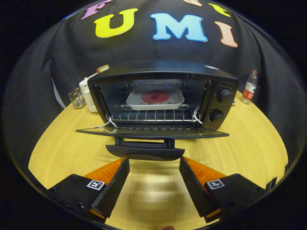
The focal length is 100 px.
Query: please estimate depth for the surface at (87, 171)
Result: approximately 0.162 m
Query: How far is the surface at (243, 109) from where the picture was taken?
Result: approximately 0.341 m
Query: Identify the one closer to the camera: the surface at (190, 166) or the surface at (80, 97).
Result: the surface at (190, 166)
